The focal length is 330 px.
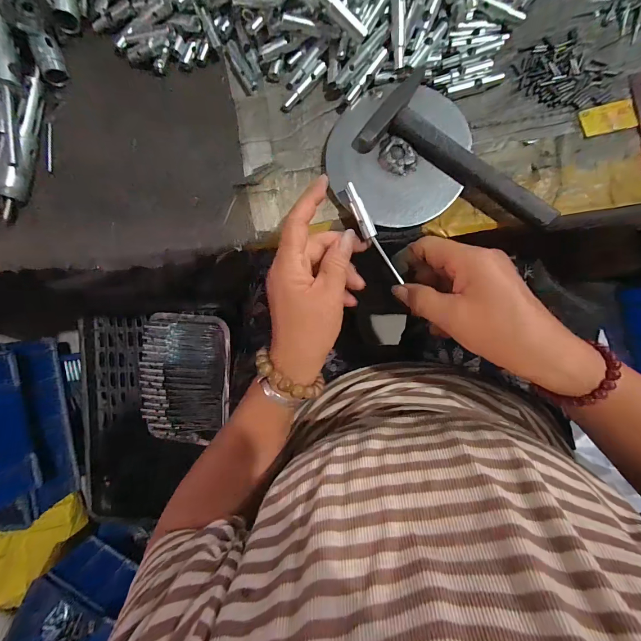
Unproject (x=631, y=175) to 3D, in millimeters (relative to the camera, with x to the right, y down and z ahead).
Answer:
(268, -125, 284)

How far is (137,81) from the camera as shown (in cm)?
33.0

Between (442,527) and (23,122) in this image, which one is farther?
(23,122)

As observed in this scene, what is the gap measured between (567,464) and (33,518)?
3.270ft

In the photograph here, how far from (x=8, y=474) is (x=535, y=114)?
97.3 cm

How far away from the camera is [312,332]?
0.272 meters

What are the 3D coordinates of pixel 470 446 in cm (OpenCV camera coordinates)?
(11.4, 9.5, 24.9)

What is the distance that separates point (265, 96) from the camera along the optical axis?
1.034ft

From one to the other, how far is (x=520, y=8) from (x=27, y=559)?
4.814 feet

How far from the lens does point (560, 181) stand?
289mm

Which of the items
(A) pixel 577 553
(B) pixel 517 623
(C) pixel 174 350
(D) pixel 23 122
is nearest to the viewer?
(B) pixel 517 623

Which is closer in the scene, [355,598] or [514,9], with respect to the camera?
[355,598]

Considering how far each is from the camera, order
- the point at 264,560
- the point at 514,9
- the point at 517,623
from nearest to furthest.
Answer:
the point at 517,623
the point at 264,560
the point at 514,9

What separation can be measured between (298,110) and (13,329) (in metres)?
1.226

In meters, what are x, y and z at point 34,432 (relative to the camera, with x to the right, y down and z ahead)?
(-0.610, 0.238, 0.702)

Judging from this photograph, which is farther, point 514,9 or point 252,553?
point 514,9

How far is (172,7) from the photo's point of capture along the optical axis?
0.973 feet

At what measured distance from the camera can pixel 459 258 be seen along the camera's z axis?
0.817ft

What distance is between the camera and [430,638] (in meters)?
0.160

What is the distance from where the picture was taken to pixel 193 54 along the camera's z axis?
0.318 meters

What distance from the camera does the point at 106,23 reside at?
322 mm

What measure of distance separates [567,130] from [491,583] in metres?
0.354

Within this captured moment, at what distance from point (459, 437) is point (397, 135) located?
0.261m
